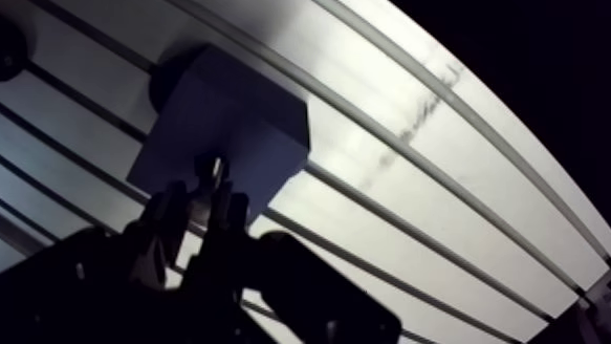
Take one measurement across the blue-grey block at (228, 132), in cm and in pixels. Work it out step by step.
Real size: about 7.7 cm
Edges: (160, 113), (307, 156)
Size in the image = sqrt((307 - 160)^2 + (156 - 113)^2) = 153 px
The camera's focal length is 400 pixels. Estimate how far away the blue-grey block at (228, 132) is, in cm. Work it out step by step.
Depth = focal length * real size / size in the image = 400 * 7.7 / 153 = 20.1 cm
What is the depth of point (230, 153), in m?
0.205
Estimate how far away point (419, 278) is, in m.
0.332
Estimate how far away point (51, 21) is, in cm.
24.3
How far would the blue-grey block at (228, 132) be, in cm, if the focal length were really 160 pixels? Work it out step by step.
Depth = focal length * real size / size in the image = 160 * 7.7 / 153 = 8.1 cm
